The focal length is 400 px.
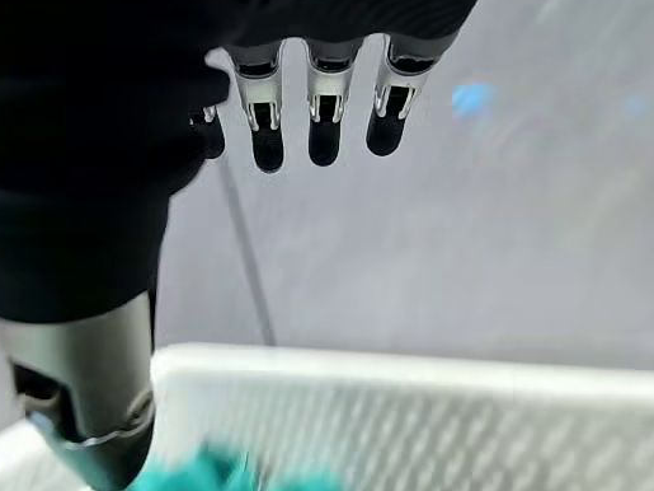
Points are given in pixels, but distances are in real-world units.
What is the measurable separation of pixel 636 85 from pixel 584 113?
37 millimetres

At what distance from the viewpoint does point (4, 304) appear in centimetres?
5.4

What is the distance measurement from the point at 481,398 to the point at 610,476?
0.193 feet

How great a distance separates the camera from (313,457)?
241mm

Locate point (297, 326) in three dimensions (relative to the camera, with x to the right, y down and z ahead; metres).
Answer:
(-0.036, 0.097, 0.481)

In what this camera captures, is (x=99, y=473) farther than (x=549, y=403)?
No

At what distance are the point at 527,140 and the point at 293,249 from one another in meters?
0.252

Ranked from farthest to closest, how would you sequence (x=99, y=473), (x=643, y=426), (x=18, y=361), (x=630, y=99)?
(x=630, y=99) > (x=643, y=426) > (x=99, y=473) > (x=18, y=361)

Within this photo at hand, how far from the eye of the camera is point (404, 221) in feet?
1.366

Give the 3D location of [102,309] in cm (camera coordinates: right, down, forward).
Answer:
(-3.5, 1.0, 6.0)

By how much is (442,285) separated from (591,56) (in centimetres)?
22.3

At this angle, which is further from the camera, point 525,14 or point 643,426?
point 525,14

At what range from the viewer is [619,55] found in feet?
1.088

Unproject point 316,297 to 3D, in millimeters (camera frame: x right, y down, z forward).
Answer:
(-12, 60, 466)

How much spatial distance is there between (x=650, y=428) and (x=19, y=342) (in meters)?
0.229

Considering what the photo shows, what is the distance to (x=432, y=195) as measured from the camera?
401 mm

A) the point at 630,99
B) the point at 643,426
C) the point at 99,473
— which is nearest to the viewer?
the point at 99,473

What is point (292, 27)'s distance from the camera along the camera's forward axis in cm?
7.3

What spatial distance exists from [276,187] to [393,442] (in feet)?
1.007

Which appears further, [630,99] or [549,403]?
[630,99]

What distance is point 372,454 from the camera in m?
0.228

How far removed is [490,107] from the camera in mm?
368

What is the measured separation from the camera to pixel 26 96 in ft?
0.131
